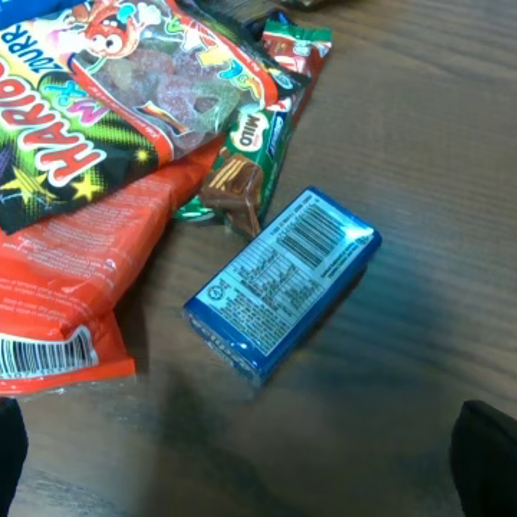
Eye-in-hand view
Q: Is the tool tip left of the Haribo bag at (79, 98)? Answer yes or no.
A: No
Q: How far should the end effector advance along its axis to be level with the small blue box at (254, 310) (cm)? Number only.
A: 7.3
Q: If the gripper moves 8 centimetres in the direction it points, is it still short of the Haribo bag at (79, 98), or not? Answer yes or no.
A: Yes
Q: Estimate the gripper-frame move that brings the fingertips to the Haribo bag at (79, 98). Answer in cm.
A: left 6.7, up 4.6 and forward 14.1
